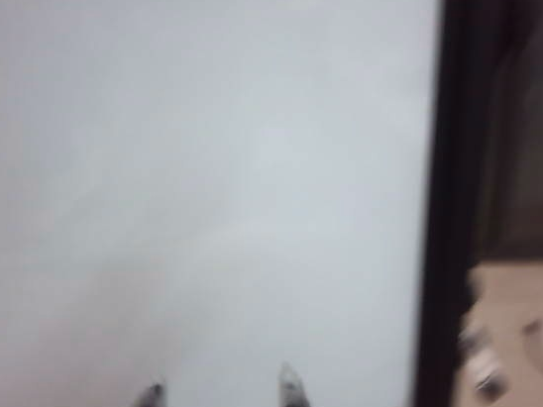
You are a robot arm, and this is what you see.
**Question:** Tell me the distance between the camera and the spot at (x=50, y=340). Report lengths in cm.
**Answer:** 43.0 cm

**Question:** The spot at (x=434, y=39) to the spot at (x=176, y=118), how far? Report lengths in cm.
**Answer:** 18.9 cm

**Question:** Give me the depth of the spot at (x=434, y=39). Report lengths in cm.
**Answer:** 30.9 cm

